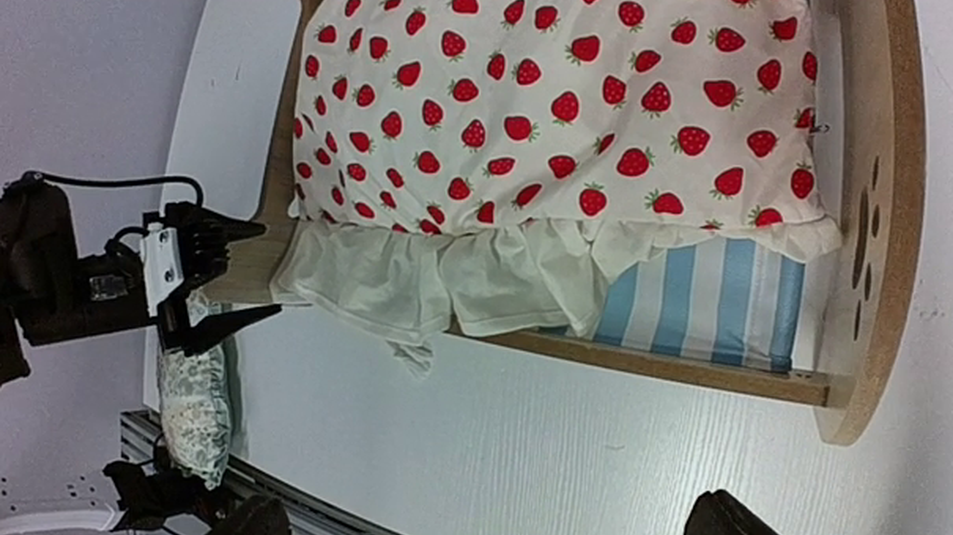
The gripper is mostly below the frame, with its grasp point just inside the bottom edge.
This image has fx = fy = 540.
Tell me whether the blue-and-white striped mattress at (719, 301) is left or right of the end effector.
Right

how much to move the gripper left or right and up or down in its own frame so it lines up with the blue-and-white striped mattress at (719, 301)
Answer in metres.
Right by 0.145 metres, then down by 0.080 metres

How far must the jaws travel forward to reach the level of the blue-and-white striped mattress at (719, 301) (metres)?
Approx. 0.211 metres

